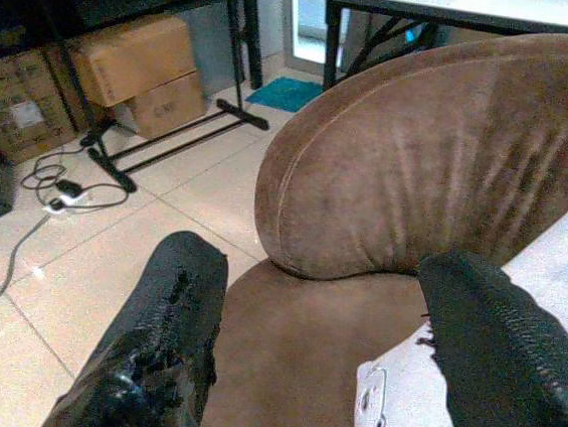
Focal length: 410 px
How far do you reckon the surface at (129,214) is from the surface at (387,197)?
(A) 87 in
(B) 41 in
B
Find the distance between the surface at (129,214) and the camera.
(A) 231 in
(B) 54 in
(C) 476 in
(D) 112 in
B
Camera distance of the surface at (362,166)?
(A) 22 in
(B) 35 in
A
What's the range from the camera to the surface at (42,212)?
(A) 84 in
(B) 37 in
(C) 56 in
C
